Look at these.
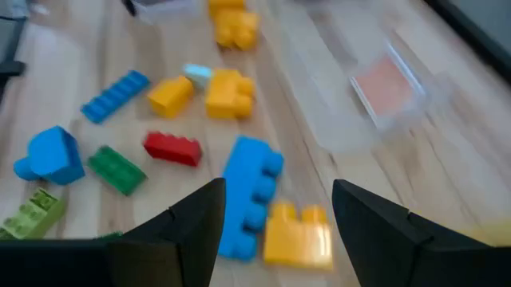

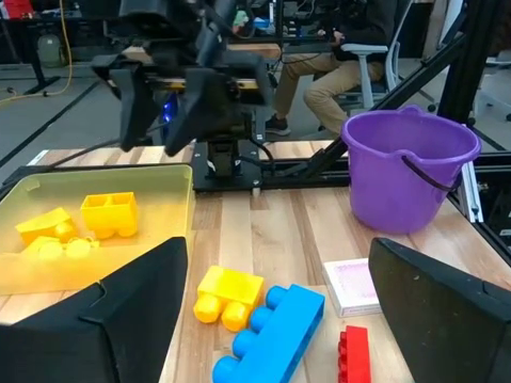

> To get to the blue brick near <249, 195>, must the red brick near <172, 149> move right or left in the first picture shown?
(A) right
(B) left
(A) right
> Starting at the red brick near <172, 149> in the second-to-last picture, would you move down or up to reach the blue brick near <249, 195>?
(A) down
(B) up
(A) down
